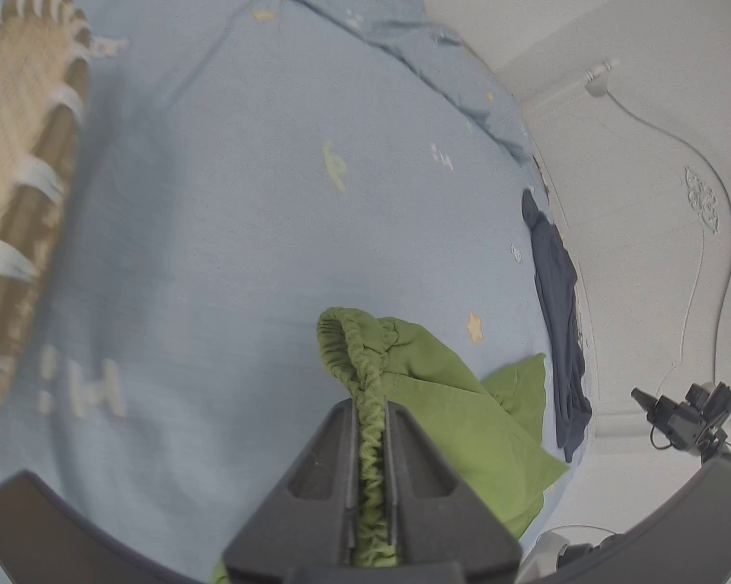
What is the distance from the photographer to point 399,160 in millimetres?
257

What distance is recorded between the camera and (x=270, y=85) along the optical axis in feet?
0.565

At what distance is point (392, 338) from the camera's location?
0.116 m

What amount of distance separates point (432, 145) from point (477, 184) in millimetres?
116

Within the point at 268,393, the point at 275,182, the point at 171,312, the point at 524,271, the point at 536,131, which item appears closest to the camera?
the point at 171,312

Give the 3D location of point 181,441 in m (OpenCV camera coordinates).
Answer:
(-0.095, 0.079, 0.101)

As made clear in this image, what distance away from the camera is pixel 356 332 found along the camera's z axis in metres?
0.098

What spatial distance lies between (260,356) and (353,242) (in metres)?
0.108

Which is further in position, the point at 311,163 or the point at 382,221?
the point at 382,221

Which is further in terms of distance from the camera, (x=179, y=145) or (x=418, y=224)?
(x=418, y=224)

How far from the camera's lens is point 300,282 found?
0.528ft

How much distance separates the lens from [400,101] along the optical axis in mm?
295

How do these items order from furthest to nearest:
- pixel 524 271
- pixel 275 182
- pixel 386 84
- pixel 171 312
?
pixel 524 271 > pixel 386 84 > pixel 275 182 > pixel 171 312

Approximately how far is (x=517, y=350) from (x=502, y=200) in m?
0.293

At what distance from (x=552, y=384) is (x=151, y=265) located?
0.610 m

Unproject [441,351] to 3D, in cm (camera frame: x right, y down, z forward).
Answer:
(4.3, 3.5, 13.8)

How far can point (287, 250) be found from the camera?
15.9cm

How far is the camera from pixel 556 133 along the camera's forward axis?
769 mm

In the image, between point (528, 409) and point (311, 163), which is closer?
point (311, 163)

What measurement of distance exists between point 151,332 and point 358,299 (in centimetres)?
13.4

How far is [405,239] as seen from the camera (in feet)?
0.759

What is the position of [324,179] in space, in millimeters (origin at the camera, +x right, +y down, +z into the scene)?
(-33, -91, 189)

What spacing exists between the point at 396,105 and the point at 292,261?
0.280 metres
